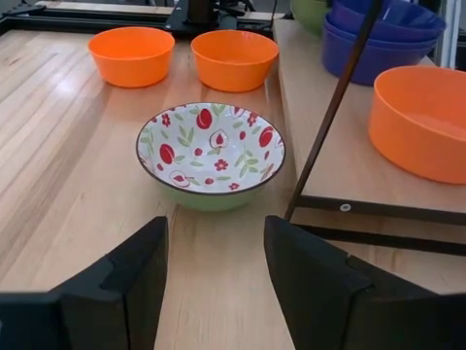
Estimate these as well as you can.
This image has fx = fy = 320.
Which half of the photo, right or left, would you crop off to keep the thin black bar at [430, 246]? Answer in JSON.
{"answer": "left"}

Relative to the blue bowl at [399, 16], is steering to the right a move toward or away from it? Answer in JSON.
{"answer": "toward"}

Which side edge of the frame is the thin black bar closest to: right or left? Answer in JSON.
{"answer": "right"}

